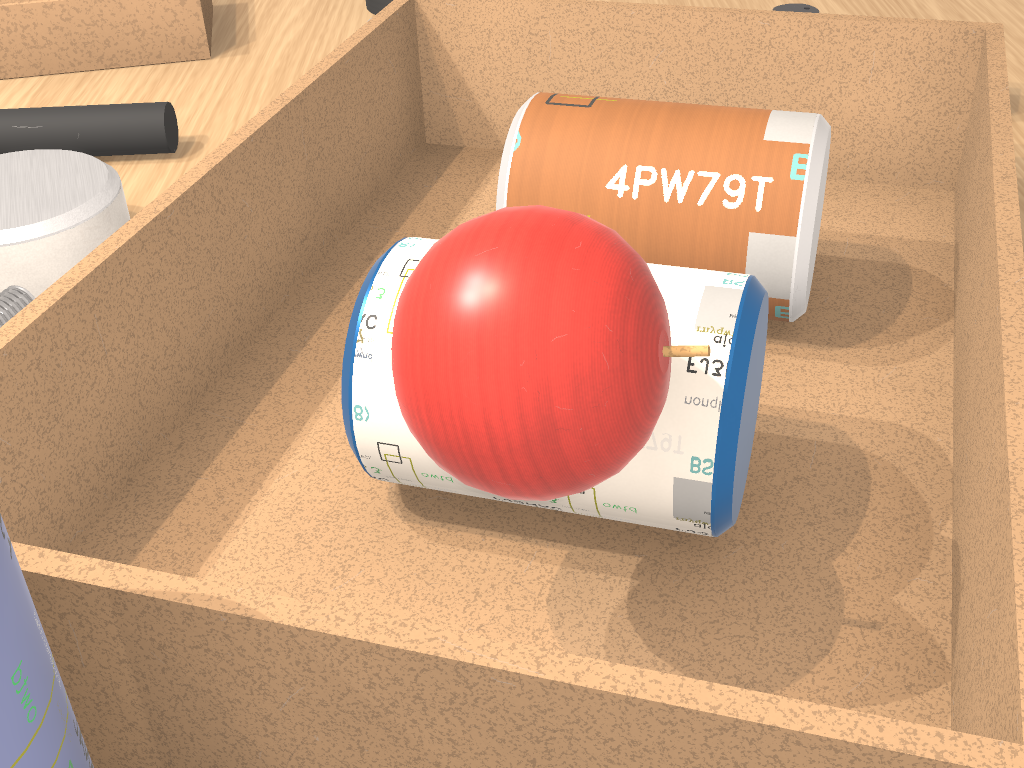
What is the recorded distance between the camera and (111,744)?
0.887ft

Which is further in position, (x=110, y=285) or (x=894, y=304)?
(x=894, y=304)

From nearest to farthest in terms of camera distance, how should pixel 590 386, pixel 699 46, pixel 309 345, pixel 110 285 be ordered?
pixel 590 386 < pixel 110 285 < pixel 309 345 < pixel 699 46

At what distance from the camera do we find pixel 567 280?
0.823 ft

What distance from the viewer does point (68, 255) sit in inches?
18.54

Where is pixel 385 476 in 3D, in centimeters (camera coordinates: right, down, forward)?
(-3.7, 2.7, 35.0)

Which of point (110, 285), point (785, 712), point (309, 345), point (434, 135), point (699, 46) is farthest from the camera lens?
point (434, 135)

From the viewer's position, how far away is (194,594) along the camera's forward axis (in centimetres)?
23.5

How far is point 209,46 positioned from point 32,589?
20.91 inches

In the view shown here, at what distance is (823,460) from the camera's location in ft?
1.23

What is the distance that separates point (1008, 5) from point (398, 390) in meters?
0.62

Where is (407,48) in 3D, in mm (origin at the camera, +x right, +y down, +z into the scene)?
(-48, -153, 550)

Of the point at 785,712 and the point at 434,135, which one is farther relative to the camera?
the point at 434,135

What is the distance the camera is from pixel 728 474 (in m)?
0.31

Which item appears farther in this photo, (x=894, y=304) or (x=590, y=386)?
(x=894, y=304)

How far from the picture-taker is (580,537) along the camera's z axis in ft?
1.15

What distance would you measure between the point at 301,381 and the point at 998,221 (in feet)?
0.76

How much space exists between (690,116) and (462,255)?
186 mm

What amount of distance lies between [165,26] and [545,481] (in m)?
0.53

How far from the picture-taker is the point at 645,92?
1.778 feet

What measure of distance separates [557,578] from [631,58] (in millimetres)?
284

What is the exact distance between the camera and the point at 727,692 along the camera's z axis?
0.21 m

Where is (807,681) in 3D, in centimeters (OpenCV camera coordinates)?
(7.5, 7.5, 30.4)
